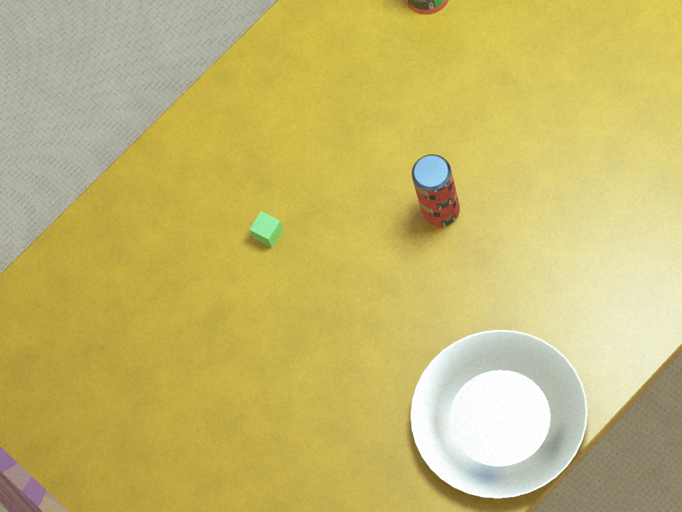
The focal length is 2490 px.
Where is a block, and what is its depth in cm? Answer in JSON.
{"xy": [266, 229], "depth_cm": 343.3}
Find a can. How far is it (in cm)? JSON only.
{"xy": [435, 190], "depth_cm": 331.2}
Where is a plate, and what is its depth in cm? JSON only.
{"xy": [499, 414], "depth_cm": 331.5}
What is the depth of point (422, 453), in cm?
328.7
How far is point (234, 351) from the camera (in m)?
3.405
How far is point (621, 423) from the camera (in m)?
4.231
